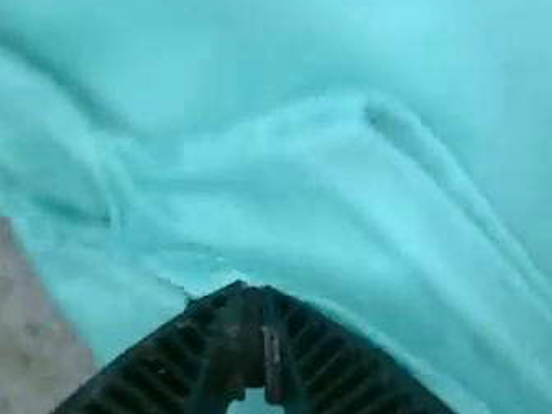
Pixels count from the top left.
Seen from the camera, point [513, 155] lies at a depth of 0.15 metres.
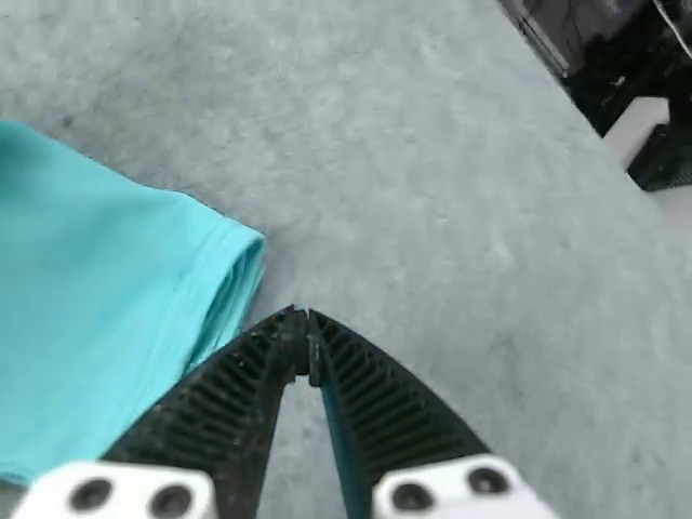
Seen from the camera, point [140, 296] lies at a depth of 0.24 metres.
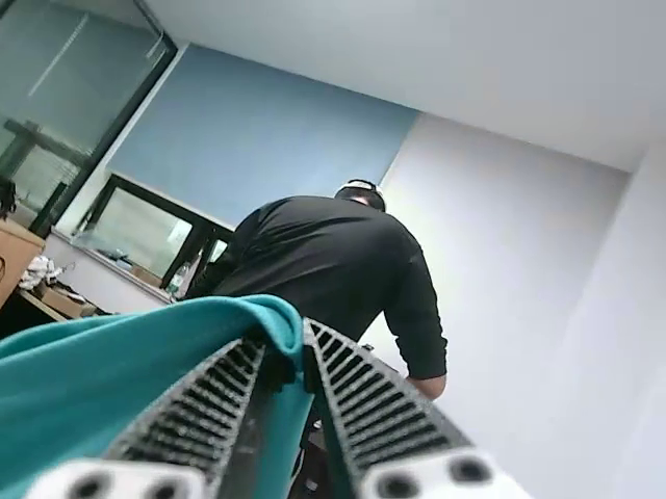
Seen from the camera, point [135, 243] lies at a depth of 2.57 metres.
